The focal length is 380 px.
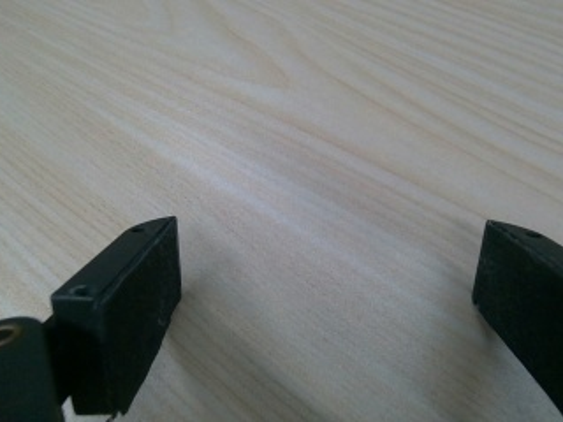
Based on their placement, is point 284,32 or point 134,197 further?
point 284,32

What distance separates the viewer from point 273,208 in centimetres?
11.6

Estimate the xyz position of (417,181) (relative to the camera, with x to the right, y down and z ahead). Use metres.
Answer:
(0.043, -0.009, 0.120)

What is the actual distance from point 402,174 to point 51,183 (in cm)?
11.1

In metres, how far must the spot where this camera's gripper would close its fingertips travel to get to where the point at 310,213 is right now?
0.007

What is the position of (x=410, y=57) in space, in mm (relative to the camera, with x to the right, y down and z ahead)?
(51, -60, 148)

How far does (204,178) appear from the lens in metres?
0.122

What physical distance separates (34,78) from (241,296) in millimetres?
117

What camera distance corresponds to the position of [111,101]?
13.8cm

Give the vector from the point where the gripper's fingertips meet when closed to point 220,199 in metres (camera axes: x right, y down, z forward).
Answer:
(-0.030, -0.010, 0.006)

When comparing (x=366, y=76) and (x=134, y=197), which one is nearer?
(x=134, y=197)

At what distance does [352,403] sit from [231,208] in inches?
2.45

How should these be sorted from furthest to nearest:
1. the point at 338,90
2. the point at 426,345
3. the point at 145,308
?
the point at 338,90
the point at 426,345
the point at 145,308

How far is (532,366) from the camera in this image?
72mm

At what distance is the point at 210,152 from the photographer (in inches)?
4.99

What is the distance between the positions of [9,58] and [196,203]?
0.103 metres

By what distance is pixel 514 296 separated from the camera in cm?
7.6

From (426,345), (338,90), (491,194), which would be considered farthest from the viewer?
(338,90)

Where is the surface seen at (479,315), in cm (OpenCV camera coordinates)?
(5.3, 2.8, 10.0)

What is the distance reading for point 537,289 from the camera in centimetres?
7.0

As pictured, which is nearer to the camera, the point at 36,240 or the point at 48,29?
the point at 36,240

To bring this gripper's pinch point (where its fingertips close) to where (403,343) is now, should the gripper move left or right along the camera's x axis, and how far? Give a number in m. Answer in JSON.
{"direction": "right", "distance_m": 0.020}

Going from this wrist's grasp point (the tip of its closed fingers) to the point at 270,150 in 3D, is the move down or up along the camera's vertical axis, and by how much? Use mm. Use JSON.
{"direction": "up", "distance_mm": 26}

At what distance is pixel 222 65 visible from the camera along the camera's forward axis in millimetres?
147

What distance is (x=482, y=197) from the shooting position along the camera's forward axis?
117 millimetres

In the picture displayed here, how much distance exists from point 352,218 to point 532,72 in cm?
9.8

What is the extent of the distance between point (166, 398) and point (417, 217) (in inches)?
3.31
